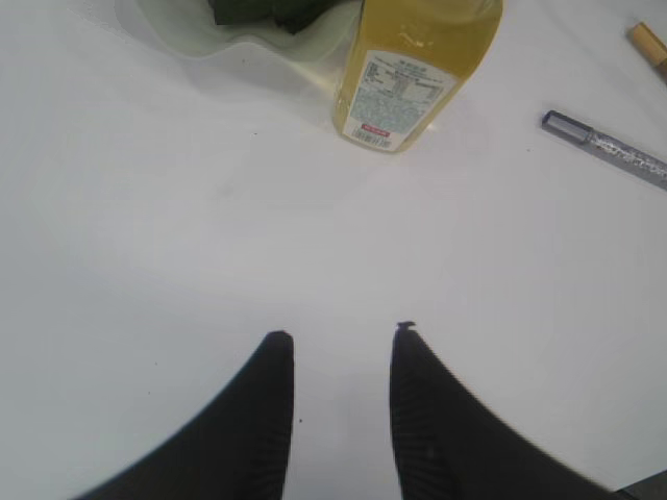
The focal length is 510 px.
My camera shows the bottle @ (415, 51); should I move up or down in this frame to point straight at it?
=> up
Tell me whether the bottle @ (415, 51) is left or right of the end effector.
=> right
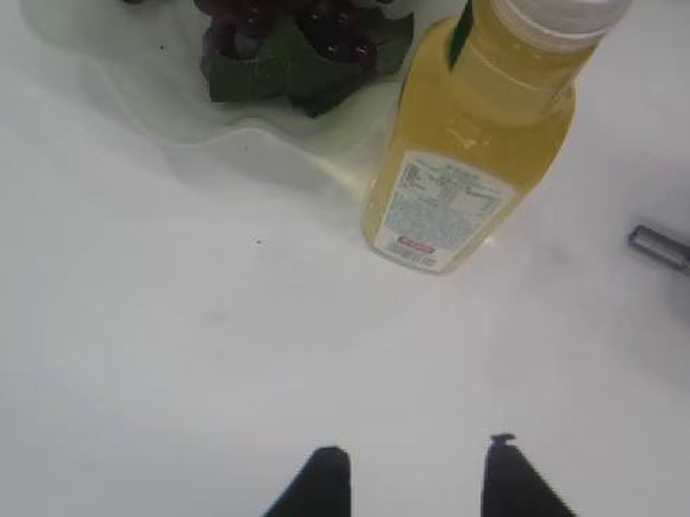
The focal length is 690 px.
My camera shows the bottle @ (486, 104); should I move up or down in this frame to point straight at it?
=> up
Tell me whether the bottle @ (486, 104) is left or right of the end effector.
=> right
